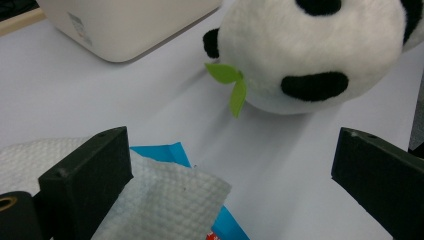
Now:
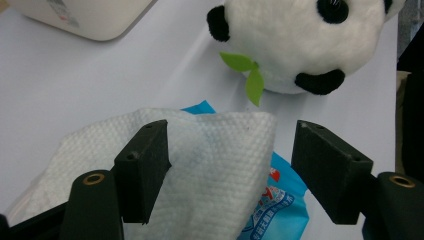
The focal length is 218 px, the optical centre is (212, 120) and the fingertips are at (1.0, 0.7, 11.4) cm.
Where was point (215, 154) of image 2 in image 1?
[141, 208]
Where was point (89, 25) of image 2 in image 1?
[100, 45]
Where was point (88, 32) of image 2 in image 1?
[99, 51]
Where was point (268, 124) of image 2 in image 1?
[212, 189]
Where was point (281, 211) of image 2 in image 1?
out of view
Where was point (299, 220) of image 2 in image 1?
out of view
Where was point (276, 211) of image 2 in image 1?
out of view
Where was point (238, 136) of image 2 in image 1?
[172, 195]
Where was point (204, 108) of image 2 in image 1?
[174, 150]
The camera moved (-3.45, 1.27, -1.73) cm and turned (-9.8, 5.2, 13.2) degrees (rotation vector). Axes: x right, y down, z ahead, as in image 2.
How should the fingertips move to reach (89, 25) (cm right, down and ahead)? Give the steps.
In image 1: (100, 45)
Lens distortion: small
With the camera's turn undone = (100, 45) rotated by (9.8, -5.2, -13.2) degrees = (44, 29)
Parallax in x = 44 - 89 = -45 px
Pixels from centre = 44 - 212 = -168 px
Depth = (focal length × move right - pixels from centre × move ahead) / parallax = (218 × (-3.45) - (-168) × (-1.73)) / (-45) = (-752.1 - 290.64) / (-45) = -1042.74 / (-45) = 23.2 cm
Right of the camera = (x - centre x) × depth / focal length = (89 - 212) × 23.2 / 218 = -13.1 cm
Down from the camera = (y - centre y) × depth / focal length = (25 - 120) × 23.2 / 218 = -10.1 cm
From the fingertips = (right, down, depth) - fingertips = (-13.1, -10.1, 23.2) - (1.0, 0.7, 11.4) = (-14.1, -10.8, 11.8) cm
Between the fingers? no
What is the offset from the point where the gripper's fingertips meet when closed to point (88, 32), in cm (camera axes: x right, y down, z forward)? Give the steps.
In image 1: (99, 51)
Lens distortion: small
With the camera's turn undone = (99, 51) rotated by (9.8, -5.2, -13.2) degrees = (45, 37)
Parallax in x = 45 - 88 = -43 px
Pixels from centre = 45 - 212 = -167 px
Depth = (focal length × move right - pixels from centre × move ahead) / parallax = (218 × (-3.45) - (-167) × (-1.73)) / (-43) = (-752.1 - 288.91) / (-43) = -1041.01 / (-43) = 24.2 cm
Right of the camera = (x - centre x) × depth / focal length = (88 - 212) × 24.2 / 218 = -13.8 cm
Down from the camera = (y - centre y) × depth / focal length = (32 - 120) × 24.2 / 218 = -9.8 cm
From the fingertips = (right, down, depth) - fingertips = (-13.8, -9.8, 24.2) - (1.0, 0.7, 11.4) = (-14.8, -10.5, 12.8) cm
Between the fingers? no
